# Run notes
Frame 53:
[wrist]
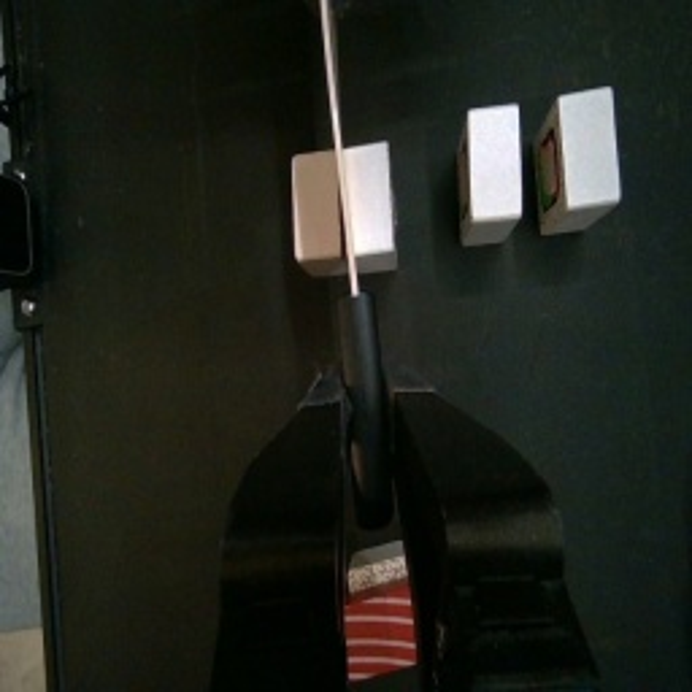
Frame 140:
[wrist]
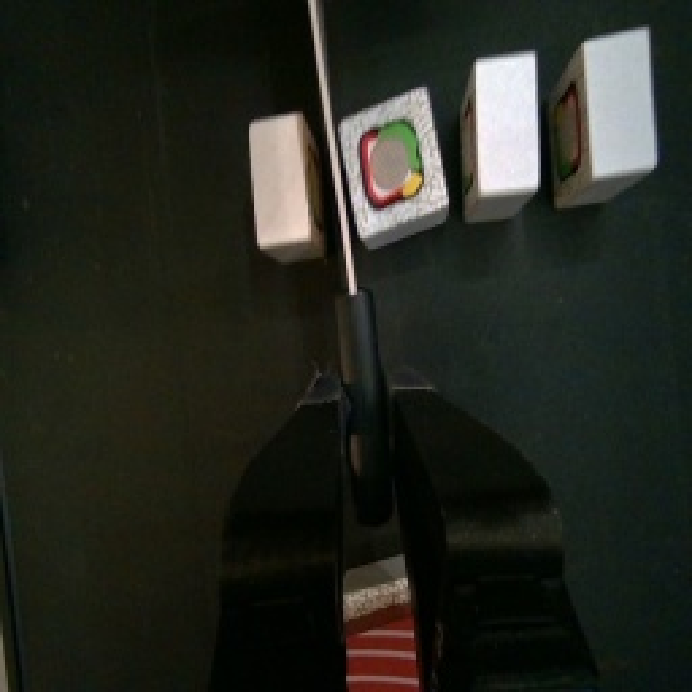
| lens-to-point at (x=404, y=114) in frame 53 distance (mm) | 236 |
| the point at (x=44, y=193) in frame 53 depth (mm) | 266 |
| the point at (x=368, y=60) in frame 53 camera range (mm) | 240 |
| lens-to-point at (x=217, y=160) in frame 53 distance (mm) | 252 |
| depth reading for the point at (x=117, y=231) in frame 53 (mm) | 255 |
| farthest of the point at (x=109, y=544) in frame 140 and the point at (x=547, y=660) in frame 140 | point at (x=109, y=544) in frame 140 |
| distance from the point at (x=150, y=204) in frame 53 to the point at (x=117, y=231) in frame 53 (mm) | 24 |
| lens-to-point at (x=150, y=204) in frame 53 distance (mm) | 254 |
